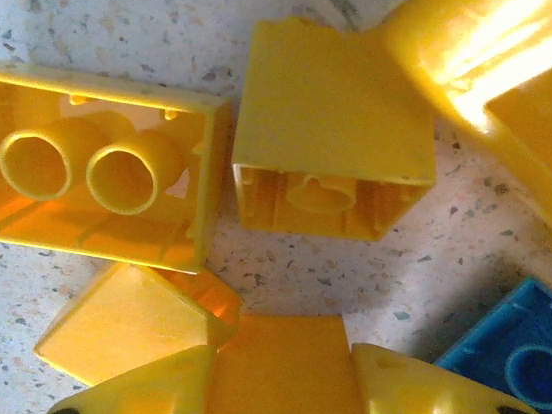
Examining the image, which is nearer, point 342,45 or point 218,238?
point 342,45

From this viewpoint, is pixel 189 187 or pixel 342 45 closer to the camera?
pixel 342 45

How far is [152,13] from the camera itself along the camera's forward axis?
8.2cm

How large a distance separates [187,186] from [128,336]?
0.126ft

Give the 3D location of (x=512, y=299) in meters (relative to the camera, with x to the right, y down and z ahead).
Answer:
(0.056, 0.022, 0.090)

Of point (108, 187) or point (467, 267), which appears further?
point (467, 267)

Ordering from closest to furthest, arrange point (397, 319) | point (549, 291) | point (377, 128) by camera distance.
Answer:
1. point (377, 128)
2. point (549, 291)
3. point (397, 319)

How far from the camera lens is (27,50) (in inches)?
3.35

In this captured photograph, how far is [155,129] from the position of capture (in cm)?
8.5

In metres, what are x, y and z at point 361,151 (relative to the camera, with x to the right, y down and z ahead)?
(0.013, -0.008, 0.060)

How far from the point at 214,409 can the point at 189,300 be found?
0.93 inches

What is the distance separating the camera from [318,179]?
0.226 feet

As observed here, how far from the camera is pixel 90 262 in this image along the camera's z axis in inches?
4.03

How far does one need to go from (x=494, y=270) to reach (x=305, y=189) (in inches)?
2.31

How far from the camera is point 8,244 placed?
0.334 feet

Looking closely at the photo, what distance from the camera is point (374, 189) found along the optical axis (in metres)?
0.085

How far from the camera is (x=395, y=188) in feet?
0.232

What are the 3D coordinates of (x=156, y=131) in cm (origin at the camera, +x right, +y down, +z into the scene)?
(-2.5, -1.6, 8.3)

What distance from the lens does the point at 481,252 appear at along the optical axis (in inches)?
3.82

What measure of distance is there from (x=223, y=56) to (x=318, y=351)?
0.229 feet

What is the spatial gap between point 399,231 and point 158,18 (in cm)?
7.2

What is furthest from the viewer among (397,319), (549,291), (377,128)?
(397,319)
